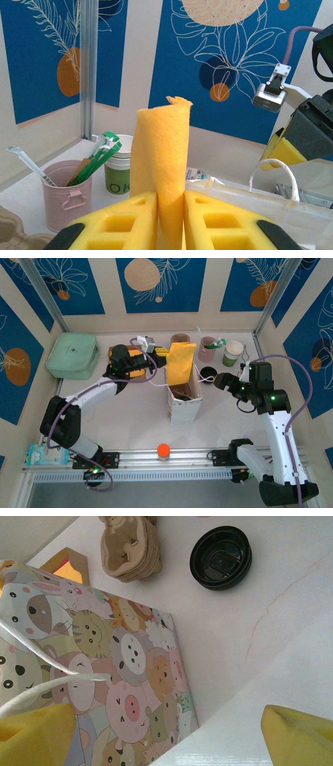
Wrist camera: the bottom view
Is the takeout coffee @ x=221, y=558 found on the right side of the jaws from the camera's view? Yep.
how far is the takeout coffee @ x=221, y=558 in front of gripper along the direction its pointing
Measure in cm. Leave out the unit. 27.1
